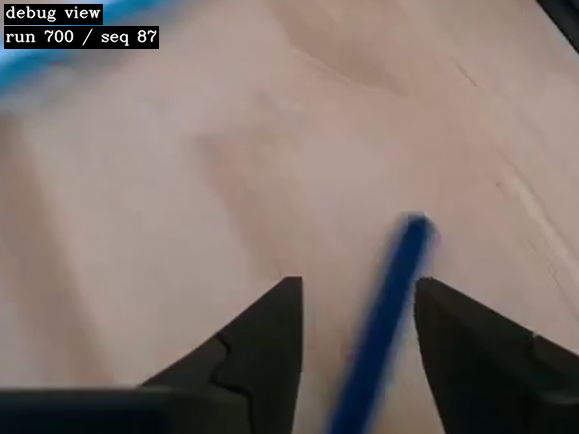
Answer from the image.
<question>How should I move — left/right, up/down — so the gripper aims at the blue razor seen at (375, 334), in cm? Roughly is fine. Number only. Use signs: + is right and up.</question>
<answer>1, -2</answer>
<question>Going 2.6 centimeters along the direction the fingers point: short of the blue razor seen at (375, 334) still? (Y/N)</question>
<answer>N</answer>
